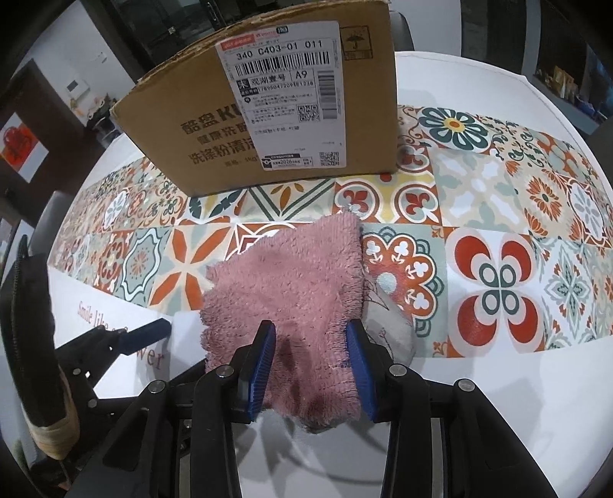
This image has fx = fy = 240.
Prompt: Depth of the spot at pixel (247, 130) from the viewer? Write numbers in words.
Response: one hundred fifty-seven millimetres

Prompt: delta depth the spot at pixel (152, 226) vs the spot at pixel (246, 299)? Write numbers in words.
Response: ninety-eight millimetres

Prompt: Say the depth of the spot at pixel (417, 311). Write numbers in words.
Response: one hundred forty-four millimetres

